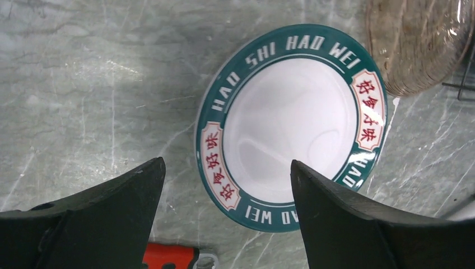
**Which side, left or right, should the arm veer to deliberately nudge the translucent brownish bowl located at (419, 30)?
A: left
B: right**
B

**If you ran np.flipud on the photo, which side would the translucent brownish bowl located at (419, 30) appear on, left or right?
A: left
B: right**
B

